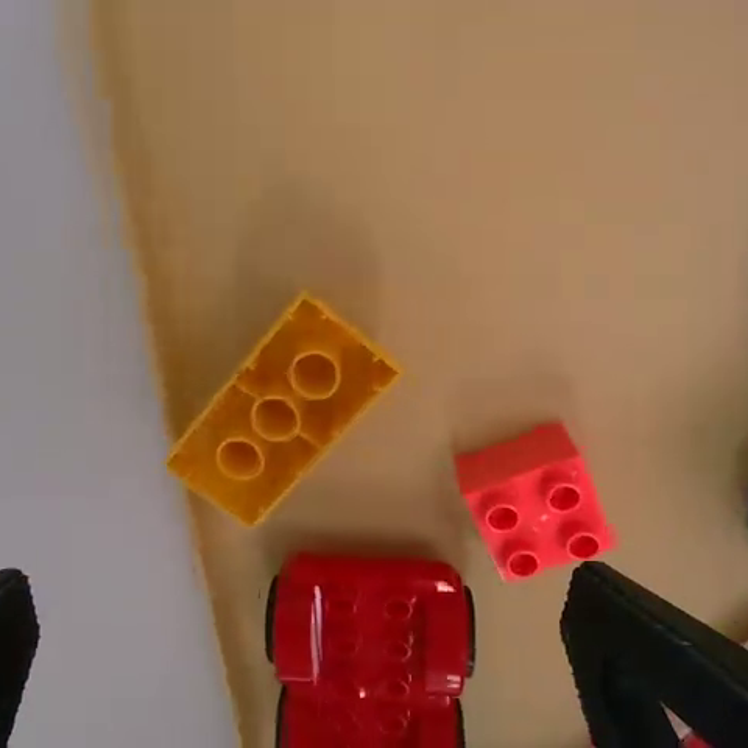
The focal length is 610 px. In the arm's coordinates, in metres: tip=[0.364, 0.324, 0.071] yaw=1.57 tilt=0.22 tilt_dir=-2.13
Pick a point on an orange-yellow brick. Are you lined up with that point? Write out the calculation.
Orange-yellow brick: at (284, 410)
Where the gripper would land: (351, 424)
Offset right in the image ≈ -0.019 m
Offset up in the image ≈ 0.002 m
Image right, in the arm's axes = (cos(yaw), sin(yaw)) = (cos(1.57), sin(1.57)) = (0.001, 1.000)
Image up, in the arm's axes = (-sin(yaw), cos(yaw)) = (-1.000, 0.001)
Move = offset right · image right + offset up · image up = -0.019 · (0.001, 1.000) + 0.002 · (-1.000, 0.001) = (-0.002, -0.019) m
Goal = tip + move = (0.364, 0.324) + (-0.002, -0.019) = (0.362, 0.305) m
Length of the move = √((-0.002)² + (-0.019)²) = 0.019 m
Lined up (within 0.02 m)? 0.019 < 0.02, so yes
